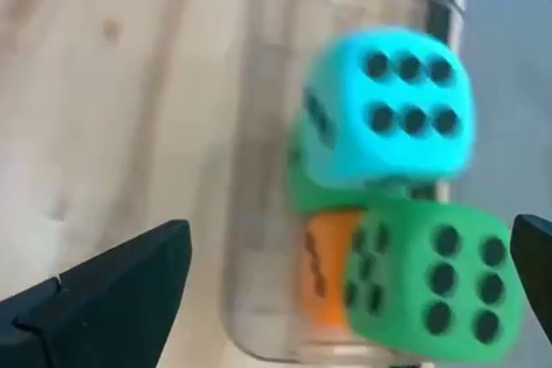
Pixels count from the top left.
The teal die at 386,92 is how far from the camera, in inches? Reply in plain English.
The depth of the teal die at 386,92 is 9.0 in.
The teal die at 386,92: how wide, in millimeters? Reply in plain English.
The estimated width of the teal die at 386,92 is 93 mm.
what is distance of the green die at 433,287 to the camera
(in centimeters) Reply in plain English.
The camera sees the green die at 433,287 at a depth of 22.2 cm.
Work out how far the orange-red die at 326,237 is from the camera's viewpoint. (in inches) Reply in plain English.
The orange-red die at 326,237 lies at roughly 12.3 in from the camera.
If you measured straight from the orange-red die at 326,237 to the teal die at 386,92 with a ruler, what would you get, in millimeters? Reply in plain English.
From the orange-red die at 326,237 to the teal die at 386,92 it is 124 mm.
